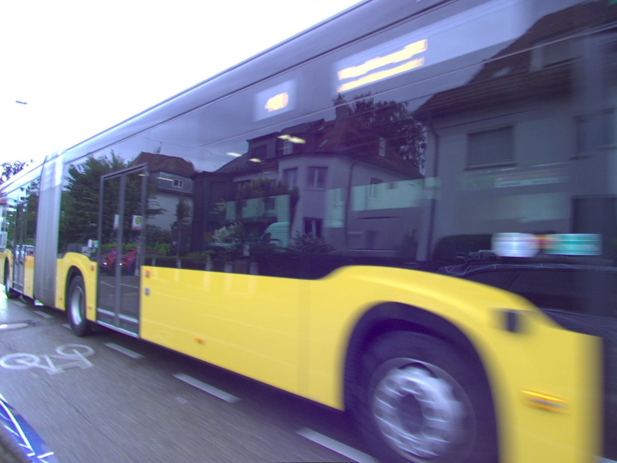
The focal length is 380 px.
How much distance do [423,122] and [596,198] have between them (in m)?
2.17

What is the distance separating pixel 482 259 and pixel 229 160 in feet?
12.1

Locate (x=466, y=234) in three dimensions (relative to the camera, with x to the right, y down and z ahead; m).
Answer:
(0.80, 0.01, 1.92)

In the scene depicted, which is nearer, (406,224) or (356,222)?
(406,224)

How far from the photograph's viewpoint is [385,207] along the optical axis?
7.80 feet

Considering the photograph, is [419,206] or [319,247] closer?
[419,206]

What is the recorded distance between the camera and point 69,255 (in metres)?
6.31

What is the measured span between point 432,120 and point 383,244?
744 mm

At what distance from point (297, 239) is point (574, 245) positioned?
1544mm

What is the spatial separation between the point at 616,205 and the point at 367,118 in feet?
7.11

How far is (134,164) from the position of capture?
4.73 m

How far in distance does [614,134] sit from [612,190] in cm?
44

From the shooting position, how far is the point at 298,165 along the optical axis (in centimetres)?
522

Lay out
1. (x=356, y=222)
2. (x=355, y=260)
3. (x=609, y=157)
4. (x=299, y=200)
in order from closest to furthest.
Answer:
(x=356, y=222) → (x=609, y=157) → (x=355, y=260) → (x=299, y=200)

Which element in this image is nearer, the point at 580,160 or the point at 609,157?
the point at 580,160

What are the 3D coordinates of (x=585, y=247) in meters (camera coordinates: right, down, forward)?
(1.16, 0.07, 1.57)

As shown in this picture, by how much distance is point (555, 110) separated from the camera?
177 cm

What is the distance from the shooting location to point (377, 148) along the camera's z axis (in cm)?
247

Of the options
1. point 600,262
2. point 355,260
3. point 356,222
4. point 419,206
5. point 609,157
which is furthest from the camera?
point 355,260

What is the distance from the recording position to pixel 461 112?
1996mm

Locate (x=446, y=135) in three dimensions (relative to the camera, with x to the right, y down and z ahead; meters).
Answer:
(1.48, -0.99, 4.06)

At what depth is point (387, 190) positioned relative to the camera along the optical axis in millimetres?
2280

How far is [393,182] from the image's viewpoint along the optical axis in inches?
93.8
